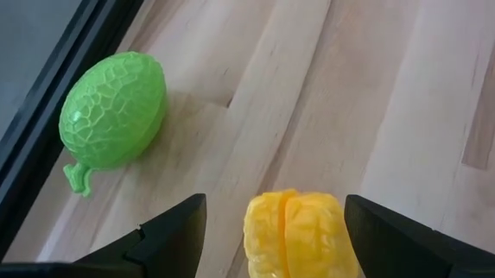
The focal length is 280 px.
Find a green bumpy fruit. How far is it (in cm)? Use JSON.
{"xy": [111, 111], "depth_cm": 13.6}
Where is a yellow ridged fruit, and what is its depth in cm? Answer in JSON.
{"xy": [301, 249], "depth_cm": 11.1}
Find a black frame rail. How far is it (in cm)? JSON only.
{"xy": [50, 129], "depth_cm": 17.4}
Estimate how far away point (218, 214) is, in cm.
16.0
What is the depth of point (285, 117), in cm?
16.8
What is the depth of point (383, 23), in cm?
17.3
